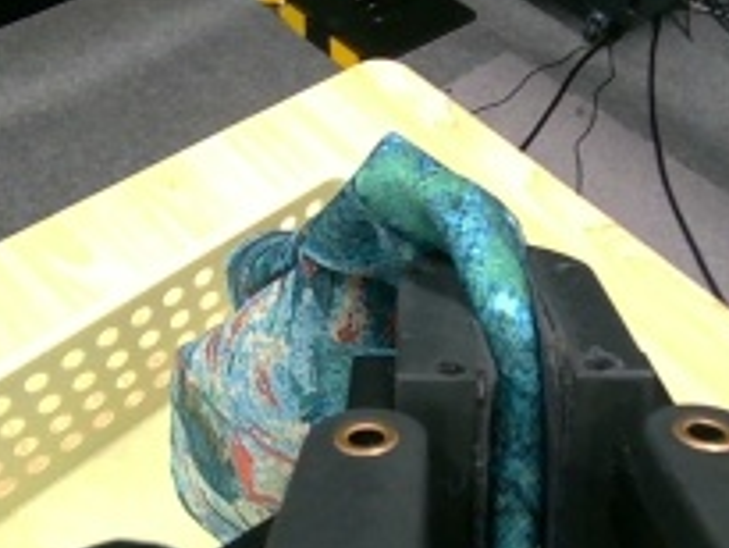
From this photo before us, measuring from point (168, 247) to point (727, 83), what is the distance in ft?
4.901

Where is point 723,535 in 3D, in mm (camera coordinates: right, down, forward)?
(26, 19, 54)

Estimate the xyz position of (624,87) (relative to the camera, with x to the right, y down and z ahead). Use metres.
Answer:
(0.538, -0.387, 1.555)

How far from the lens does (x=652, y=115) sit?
1502 millimetres

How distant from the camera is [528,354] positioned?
0.084m

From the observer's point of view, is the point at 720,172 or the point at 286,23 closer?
the point at 720,172

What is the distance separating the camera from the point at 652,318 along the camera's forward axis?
0.408 meters

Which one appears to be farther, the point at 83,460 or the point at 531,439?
the point at 83,460

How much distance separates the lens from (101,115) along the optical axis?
1413 mm

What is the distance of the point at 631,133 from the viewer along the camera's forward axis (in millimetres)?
1471

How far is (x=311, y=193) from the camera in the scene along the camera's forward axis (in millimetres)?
345

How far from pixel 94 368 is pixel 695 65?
160.7cm

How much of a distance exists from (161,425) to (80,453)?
0.036 m

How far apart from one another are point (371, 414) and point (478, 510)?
0.051 feet

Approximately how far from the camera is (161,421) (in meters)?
0.359

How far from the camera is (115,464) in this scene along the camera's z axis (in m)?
0.346

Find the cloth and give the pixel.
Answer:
(421, 233)

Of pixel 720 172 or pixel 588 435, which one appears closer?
pixel 588 435
